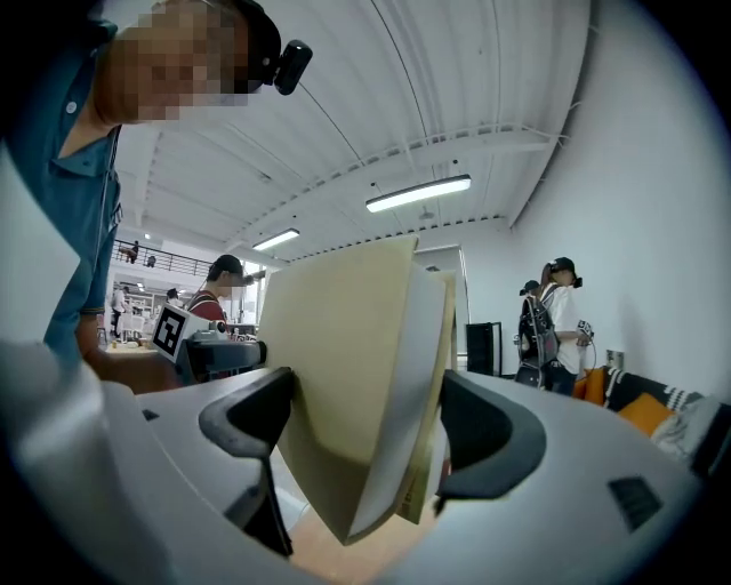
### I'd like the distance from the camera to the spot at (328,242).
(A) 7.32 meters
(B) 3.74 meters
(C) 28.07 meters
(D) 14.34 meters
(B) 3.74 meters

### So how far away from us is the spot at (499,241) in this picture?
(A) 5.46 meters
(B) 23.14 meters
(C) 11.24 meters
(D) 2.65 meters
(D) 2.65 meters

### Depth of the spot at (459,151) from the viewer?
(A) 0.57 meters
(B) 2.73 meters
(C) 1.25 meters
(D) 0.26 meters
(C) 1.25 meters

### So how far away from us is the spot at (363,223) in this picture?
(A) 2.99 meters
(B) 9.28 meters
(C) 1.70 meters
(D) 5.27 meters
(A) 2.99 meters

